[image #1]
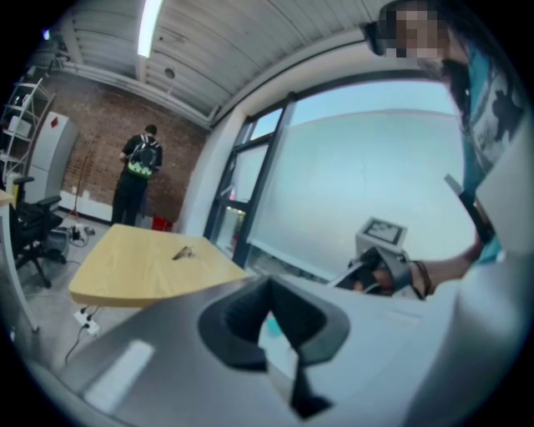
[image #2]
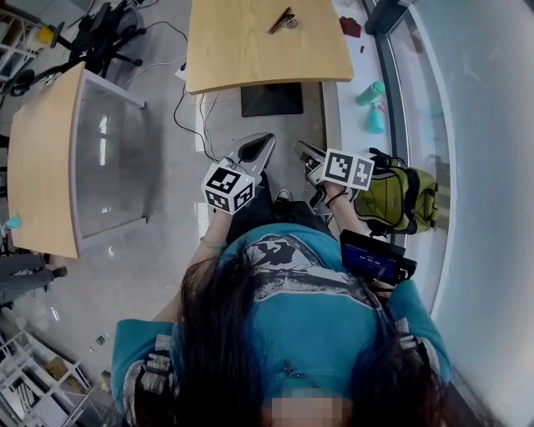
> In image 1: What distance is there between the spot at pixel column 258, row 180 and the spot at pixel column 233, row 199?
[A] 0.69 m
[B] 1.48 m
A
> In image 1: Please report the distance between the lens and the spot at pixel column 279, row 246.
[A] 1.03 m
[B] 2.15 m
A
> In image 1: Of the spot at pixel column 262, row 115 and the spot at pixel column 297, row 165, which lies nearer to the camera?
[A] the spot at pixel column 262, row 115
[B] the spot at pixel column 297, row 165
B
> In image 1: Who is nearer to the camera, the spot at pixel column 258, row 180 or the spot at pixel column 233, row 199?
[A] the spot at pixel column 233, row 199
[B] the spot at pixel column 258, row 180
B
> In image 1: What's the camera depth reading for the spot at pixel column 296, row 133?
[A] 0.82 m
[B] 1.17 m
B
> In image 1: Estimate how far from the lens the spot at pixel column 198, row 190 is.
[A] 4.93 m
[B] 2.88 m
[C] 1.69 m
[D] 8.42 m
C
